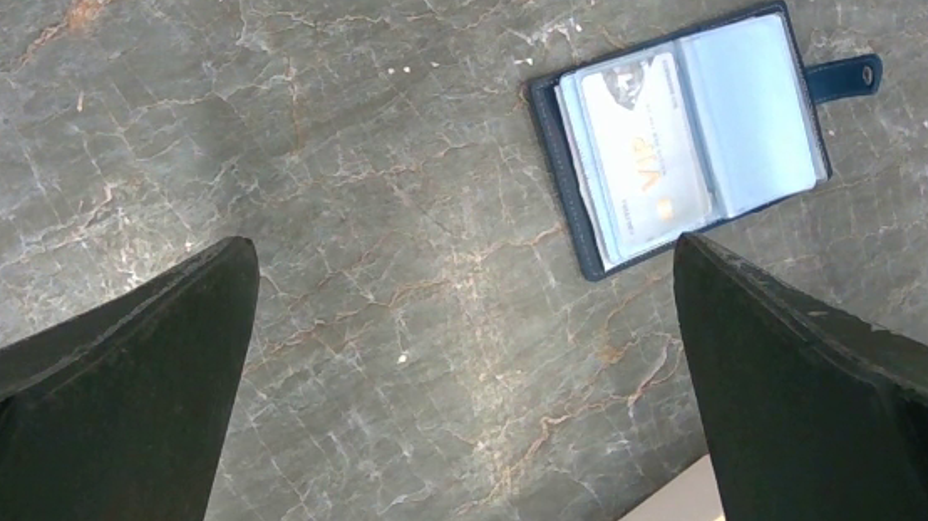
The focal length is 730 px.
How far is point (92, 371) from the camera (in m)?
0.08
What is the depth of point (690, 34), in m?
0.37
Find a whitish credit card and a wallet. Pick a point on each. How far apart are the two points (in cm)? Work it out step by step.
Whitish credit card: pixel (650, 166), depth: about 35.9 cm
Wallet: pixel (675, 124), depth: about 36.4 cm
Offset across the image: about 2.5 cm
Depth offset = 36.4 - 35.9 = 0.5 cm
Distance = sqrt(offset across the image^2 + depth offset^2) = sqrt(2.5^2 + 0.5^2) = 2.5 cm
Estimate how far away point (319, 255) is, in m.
0.32
